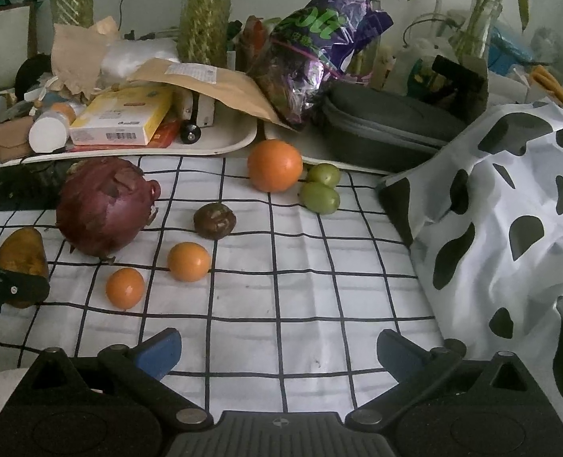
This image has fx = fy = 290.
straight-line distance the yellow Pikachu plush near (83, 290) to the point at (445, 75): not visible
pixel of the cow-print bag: (515, 241)
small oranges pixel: (125, 287)
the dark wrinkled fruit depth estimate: 233mm
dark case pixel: (384, 125)
